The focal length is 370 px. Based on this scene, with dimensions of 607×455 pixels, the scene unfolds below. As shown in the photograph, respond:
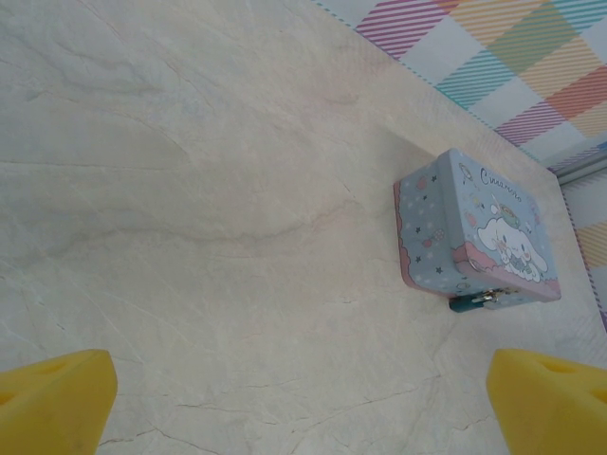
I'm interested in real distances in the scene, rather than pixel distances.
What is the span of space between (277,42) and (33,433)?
399 mm

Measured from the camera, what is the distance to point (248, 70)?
0.349m

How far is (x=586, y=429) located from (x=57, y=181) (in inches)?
10.09

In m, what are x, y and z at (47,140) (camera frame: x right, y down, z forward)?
(-0.153, -0.054, 0.225)

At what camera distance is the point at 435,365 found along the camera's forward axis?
1.167 feet

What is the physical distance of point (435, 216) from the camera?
355mm

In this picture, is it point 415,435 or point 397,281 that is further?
point 397,281

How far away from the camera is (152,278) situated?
232 mm

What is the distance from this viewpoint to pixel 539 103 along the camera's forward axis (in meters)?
0.635

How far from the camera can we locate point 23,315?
0.189 metres

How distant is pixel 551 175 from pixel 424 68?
0.400m

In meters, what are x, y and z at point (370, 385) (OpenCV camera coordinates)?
(0.059, 0.128, 0.302)

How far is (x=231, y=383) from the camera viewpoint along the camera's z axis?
0.238m

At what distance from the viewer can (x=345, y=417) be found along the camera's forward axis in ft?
0.911

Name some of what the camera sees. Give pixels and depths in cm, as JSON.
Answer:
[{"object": "padlock", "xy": [477, 301], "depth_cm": 38.3}, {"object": "pale blue tin", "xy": [479, 232], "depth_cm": 33.9}]

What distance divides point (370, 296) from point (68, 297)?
0.771 feet

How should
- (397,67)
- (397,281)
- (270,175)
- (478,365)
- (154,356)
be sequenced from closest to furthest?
(154,356) → (270,175) → (397,281) → (478,365) → (397,67)

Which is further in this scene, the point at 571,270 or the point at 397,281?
the point at 571,270
